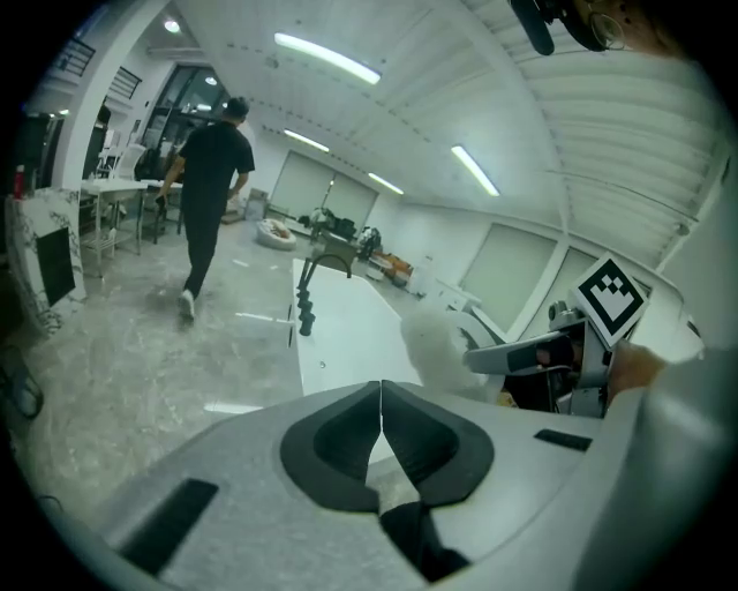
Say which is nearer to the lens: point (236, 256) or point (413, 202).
point (236, 256)
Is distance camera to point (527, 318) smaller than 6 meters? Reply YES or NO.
YES
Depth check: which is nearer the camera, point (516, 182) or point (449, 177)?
point (516, 182)
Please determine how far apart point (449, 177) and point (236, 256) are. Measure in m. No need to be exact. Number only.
4.2
